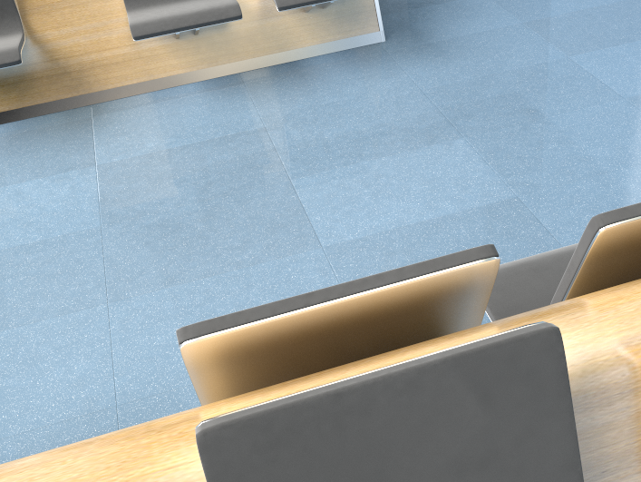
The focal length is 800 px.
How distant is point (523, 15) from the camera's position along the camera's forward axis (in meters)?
4.26

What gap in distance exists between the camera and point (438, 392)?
3.36 ft

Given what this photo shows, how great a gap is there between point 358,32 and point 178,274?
6.42 ft

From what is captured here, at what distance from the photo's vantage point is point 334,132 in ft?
11.3

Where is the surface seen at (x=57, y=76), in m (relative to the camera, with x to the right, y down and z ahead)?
(-1.25, -0.78, 3.94)

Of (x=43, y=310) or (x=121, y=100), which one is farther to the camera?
(x=121, y=100)

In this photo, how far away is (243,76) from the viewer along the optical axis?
13.3 feet

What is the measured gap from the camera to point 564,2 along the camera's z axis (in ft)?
14.3

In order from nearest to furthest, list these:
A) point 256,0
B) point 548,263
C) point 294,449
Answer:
1. point 294,449
2. point 548,263
3. point 256,0

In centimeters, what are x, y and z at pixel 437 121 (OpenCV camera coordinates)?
(50, -51, 343)

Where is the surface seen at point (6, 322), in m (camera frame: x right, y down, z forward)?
(-1.02, 0.27, 2.68)

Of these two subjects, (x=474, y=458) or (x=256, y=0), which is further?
(x=256, y=0)

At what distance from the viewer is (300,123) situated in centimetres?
357

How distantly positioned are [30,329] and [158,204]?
741 mm

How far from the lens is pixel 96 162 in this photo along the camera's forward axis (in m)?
3.50

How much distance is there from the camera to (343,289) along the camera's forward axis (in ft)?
3.82

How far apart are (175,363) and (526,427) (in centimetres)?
153

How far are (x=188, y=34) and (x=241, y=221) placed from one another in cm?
143

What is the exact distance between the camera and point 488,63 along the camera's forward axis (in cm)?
383

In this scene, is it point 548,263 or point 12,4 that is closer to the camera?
point 548,263

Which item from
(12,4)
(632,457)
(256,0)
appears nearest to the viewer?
(632,457)

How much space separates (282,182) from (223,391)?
1945 millimetres

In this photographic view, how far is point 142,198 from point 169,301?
699mm
